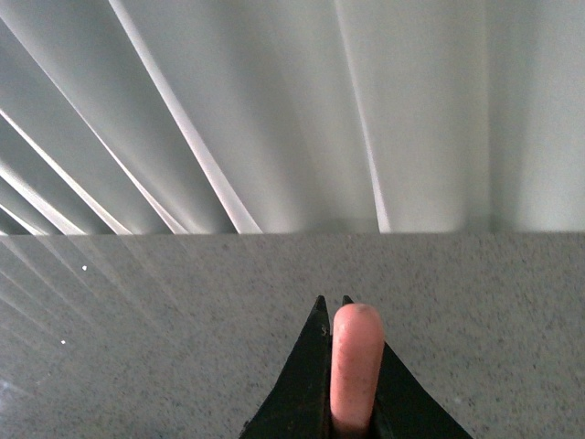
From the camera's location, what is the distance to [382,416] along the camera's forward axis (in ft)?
0.20

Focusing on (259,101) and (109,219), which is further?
(109,219)

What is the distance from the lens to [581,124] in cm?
27.5

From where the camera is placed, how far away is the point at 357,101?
30.9cm

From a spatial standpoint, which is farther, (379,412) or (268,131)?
(268,131)

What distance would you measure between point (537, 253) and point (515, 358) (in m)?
0.11

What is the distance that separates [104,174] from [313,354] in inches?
21.32

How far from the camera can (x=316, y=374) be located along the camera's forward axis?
0.07 metres

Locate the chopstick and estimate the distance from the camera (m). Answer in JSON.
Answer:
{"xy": [356, 361], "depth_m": 0.063}

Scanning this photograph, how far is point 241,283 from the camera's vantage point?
0.44m

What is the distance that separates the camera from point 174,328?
0.43 m

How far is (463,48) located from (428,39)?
2.9 centimetres

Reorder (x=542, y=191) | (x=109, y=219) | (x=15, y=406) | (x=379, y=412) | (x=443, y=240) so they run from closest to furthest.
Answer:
(x=379, y=412) → (x=542, y=191) → (x=443, y=240) → (x=15, y=406) → (x=109, y=219)

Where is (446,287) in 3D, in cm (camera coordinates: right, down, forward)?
(14.7, 6.1, 34.6)

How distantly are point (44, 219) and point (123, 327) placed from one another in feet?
1.22

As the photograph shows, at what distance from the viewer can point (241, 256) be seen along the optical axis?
0.48 metres

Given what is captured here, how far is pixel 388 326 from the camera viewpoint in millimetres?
337

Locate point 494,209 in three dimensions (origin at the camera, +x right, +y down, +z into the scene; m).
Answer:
(0.211, -0.015, 0.379)
